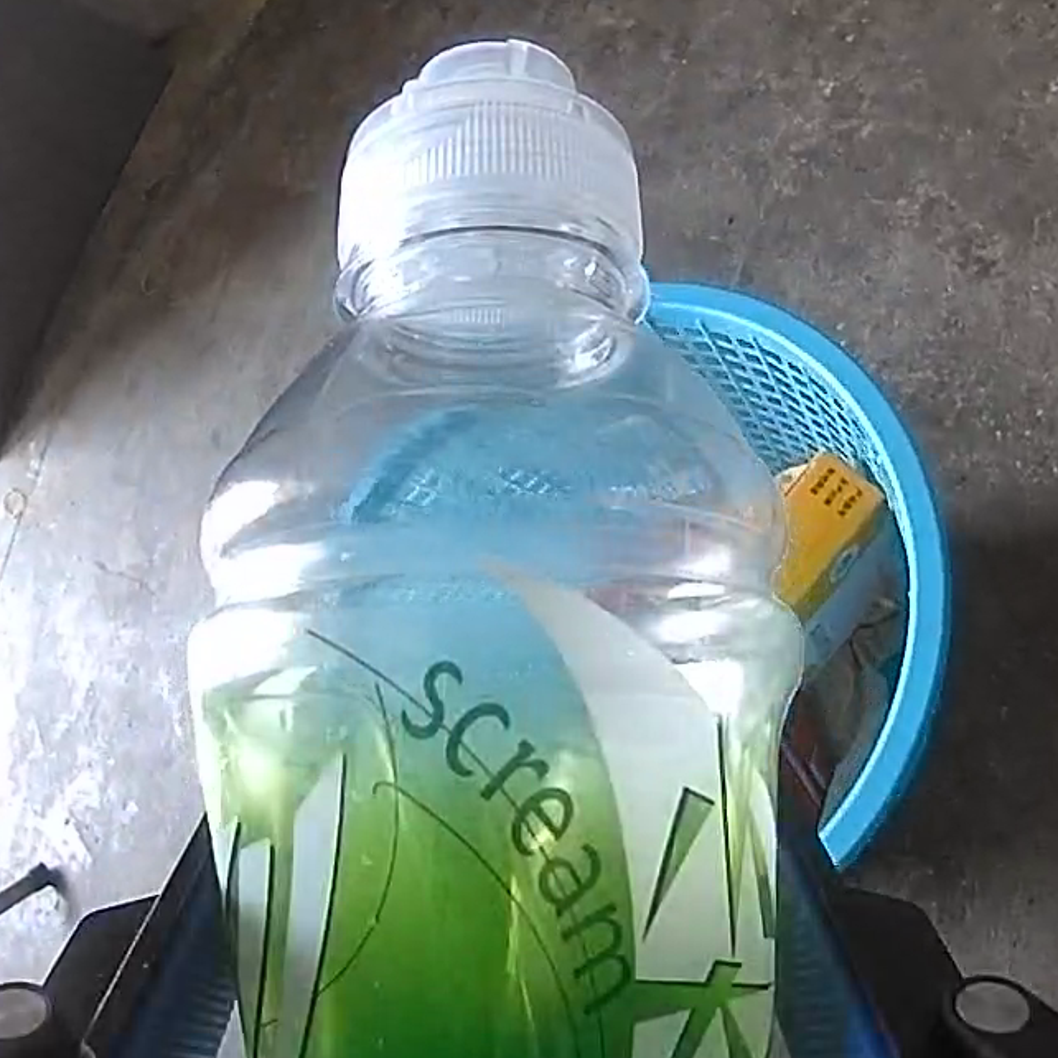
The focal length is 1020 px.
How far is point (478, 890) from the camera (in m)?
0.078
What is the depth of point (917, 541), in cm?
28.2
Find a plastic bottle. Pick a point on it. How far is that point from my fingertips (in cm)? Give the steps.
Where the fingertips would meet: pixel (502, 847), depth ~ 12.9 cm
Plastic bottle: pixel (505, 796), depth ~ 8.0 cm
Forward = object depth - fingertip depth = 8.0 - 12.9 = -4.9 cm
Right of the fingertips ~ 0.0 cm
Down from the fingertips ~ -1.8 cm
Total distance = sqrt(forward**2 + right**2 + down**2) = sqrt((-4.9)**2 + 0.0**2 + (-1.8)**2) = 5.2 cm
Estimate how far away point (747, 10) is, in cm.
64.2
